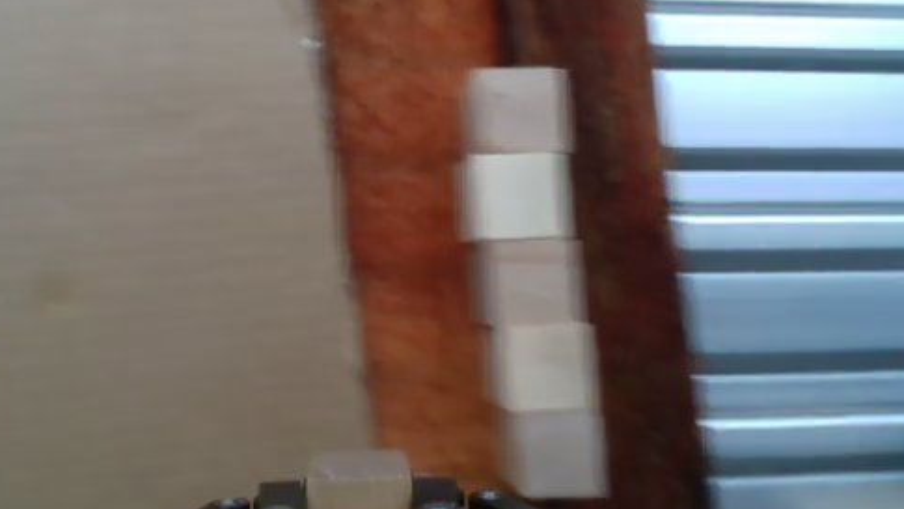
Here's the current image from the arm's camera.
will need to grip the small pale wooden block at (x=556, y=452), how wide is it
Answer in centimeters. 3.5
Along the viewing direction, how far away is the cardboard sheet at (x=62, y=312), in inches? 11.7
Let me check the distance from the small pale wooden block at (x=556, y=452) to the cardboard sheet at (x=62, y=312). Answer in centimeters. 18.0
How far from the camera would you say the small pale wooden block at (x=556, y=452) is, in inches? 11.4
